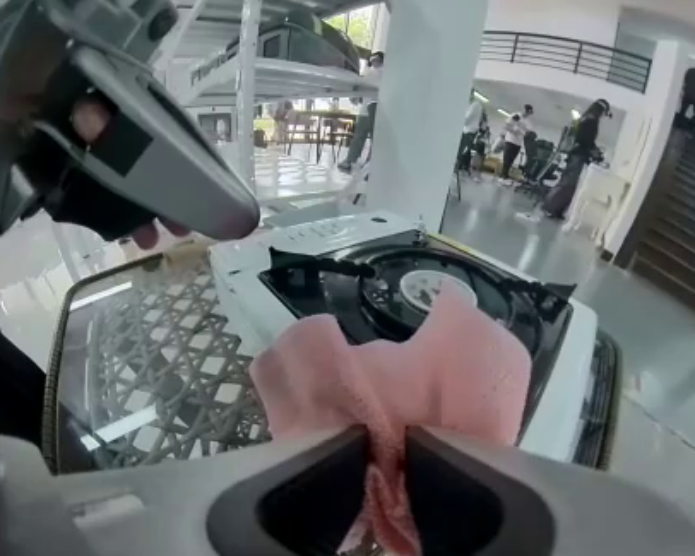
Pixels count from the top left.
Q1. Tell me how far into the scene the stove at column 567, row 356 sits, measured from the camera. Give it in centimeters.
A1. From the lens, the stove at column 567, row 356 is about 14.2 centimeters away.

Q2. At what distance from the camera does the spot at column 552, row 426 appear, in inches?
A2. In this image, the depth of the spot at column 552, row 426 is roughly 4.0 inches.

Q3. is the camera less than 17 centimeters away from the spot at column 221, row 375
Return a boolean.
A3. False

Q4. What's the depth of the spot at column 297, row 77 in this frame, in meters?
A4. The camera is separated from the spot at column 297, row 77 by 0.823 meters.

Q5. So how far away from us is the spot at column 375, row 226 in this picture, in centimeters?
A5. The spot at column 375, row 226 sits 32.1 centimeters from the camera.

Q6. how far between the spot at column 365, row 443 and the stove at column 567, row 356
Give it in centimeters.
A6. A straight line from the spot at column 365, row 443 to the stove at column 567, row 356 would be 16.2 centimeters long.

